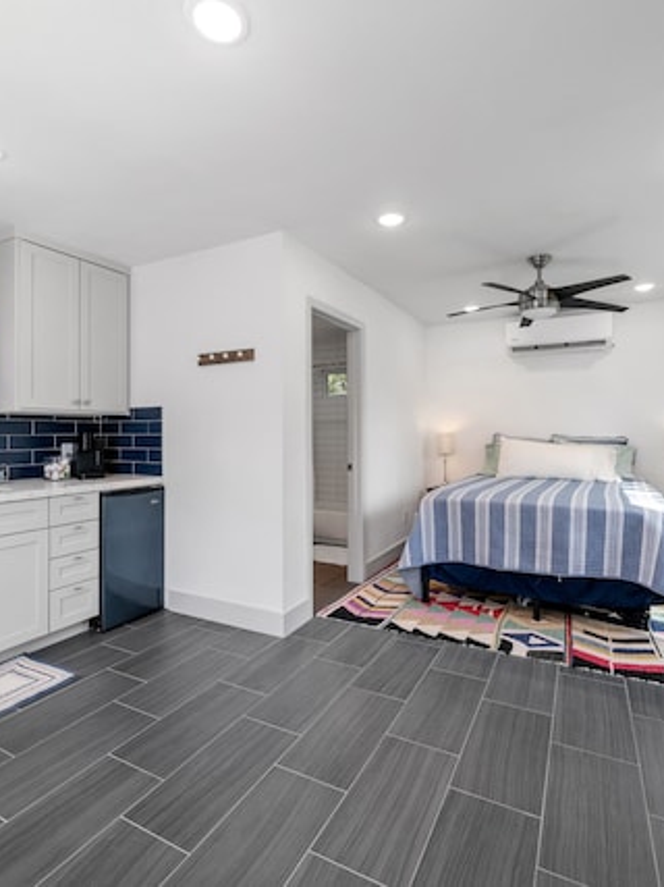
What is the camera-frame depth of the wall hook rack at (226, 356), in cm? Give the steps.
Edge pixels: (197, 360), (255, 354)
Physical span parallel to the image plane ≈ 37.6 cm
Apparent span = √((255 - 197)² + (360 - 354)²) = 58 px
Focal length ≈ 480 px
Depth = focal length · physical span / apparent span = 480 · 37.6 / 58 = 311.2 cm
